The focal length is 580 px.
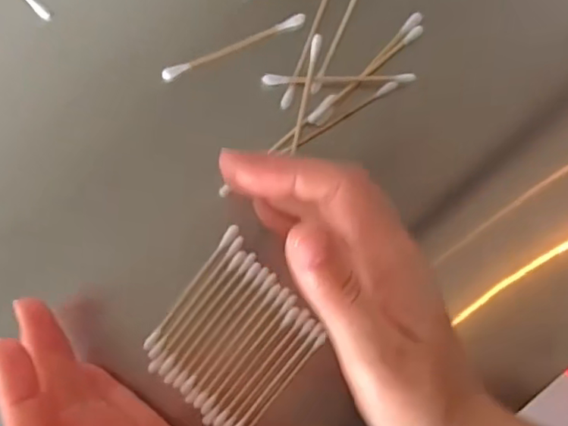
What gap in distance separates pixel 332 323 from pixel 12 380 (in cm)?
12.3

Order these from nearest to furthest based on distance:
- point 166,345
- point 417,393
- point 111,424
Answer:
point 417,393 < point 111,424 < point 166,345

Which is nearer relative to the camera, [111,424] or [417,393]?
[417,393]

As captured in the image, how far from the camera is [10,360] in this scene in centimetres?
22.1

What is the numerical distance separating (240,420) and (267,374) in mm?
25

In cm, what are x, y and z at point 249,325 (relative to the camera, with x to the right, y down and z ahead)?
(-1.7, 5.5, 27.8)

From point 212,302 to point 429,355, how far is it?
11.6 cm

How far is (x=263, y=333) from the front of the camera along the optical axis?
27.9cm

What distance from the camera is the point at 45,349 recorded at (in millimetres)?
235

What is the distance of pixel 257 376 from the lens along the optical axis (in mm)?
276

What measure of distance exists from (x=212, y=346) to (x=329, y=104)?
0.128 m

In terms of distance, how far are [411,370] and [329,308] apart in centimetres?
3.6

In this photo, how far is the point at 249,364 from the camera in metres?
0.276

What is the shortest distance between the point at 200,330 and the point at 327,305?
9.9 centimetres

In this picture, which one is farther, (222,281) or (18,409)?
(222,281)

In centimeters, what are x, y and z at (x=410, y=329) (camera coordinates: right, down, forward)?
(4.5, 4.2, 20.2)

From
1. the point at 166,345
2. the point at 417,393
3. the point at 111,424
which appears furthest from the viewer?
the point at 166,345

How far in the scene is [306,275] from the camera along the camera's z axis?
195mm

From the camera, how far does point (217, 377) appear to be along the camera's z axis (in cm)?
27.4

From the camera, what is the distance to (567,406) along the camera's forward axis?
0.787 meters

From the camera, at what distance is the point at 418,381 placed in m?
0.195

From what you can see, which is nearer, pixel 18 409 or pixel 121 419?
pixel 18 409

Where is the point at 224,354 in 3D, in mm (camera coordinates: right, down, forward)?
(-28, 68, 275)
